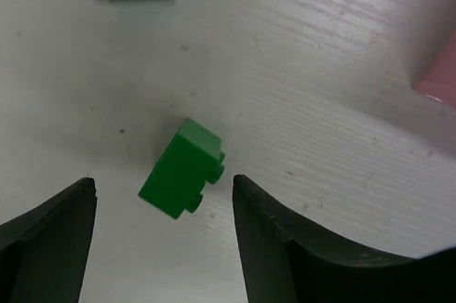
Taken left-right from the claw, the pink bin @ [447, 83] is located 0.103 m to the right.
To line up with the green brick @ [192, 161], the gripper must shift right.
